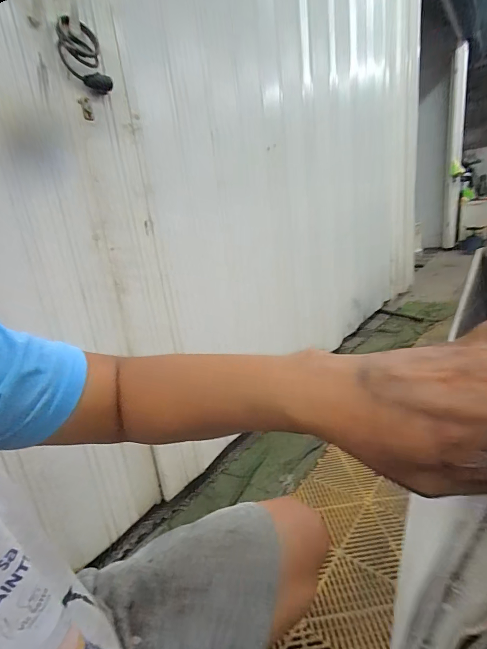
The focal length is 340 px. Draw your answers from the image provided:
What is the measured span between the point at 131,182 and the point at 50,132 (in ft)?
0.636

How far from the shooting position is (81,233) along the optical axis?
2.461 ft

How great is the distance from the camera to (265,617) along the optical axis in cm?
43.9

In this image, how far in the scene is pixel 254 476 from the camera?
1156 mm

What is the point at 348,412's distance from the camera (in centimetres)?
20.5

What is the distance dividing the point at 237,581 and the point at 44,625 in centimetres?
27.4

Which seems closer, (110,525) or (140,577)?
(140,577)

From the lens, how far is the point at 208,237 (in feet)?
5.099

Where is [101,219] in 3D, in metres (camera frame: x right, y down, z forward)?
(-0.322, -0.239, 0.773)

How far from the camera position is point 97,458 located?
82.3 cm

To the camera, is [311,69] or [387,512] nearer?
[387,512]

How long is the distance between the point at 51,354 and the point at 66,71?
26.94 inches

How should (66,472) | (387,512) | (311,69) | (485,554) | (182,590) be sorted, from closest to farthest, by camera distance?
(485,554)
(182,590)
(66,472)
(387,512)
(311,69)

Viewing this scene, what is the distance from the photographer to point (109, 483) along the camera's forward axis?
867mm

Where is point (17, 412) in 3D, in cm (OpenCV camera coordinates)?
(-17.5, 6.8, 26.4)

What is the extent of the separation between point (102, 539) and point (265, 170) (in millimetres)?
1248

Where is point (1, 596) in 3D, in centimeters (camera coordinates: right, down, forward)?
(-16.6, 18.6, 23.4)

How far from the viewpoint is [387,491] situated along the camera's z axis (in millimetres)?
1034

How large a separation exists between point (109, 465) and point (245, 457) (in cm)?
54.5

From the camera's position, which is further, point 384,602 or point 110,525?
point 110,525

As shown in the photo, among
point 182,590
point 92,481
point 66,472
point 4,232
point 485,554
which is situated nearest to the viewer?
point 485,554

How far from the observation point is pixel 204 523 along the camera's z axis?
53.3 cm

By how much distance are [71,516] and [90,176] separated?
752 millimetres
